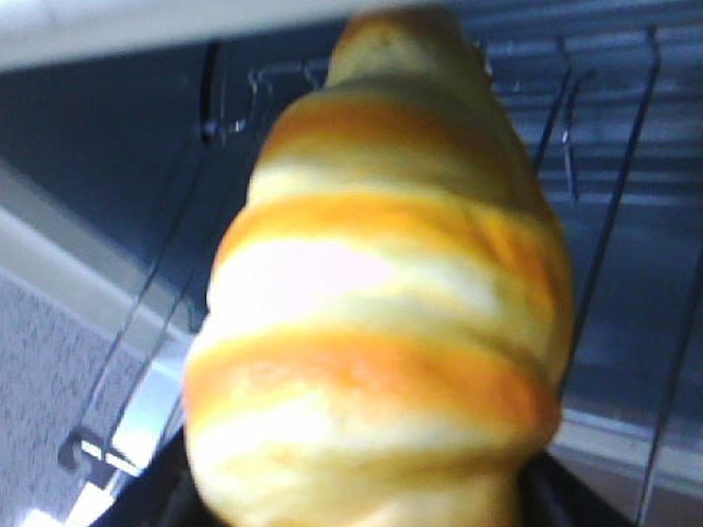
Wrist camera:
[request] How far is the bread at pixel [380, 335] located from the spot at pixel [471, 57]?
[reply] Roughly 6.2 centimeters.
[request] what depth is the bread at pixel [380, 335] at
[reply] Roughly 8.9 centimeters.
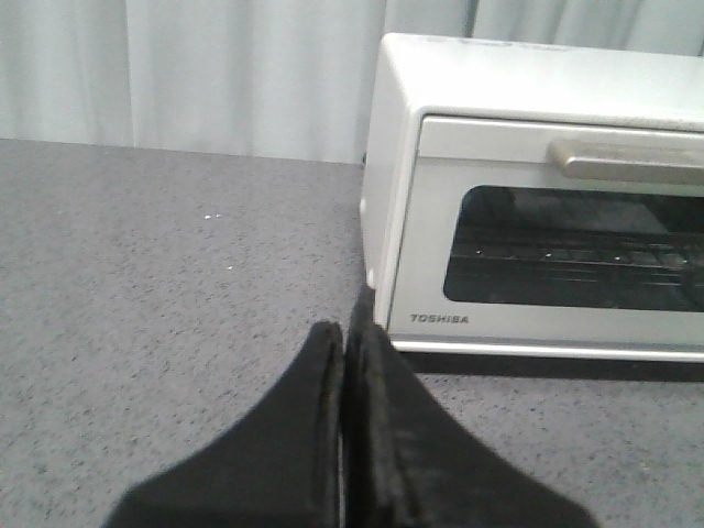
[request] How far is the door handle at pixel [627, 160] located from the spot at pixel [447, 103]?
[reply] Roughly 10.4 centimeters.
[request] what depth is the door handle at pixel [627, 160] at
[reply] Roughly 29.9 centimeters.
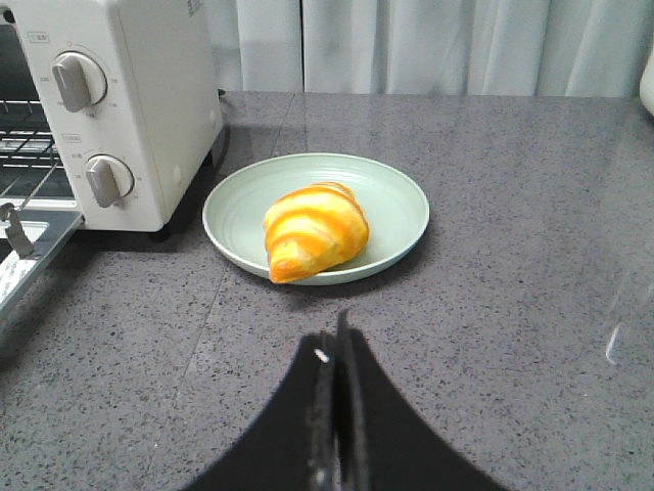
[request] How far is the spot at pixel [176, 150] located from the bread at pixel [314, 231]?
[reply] Roughly 15.1 centimeters.
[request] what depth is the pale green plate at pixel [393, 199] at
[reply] Roughly 47.4 centimeters.
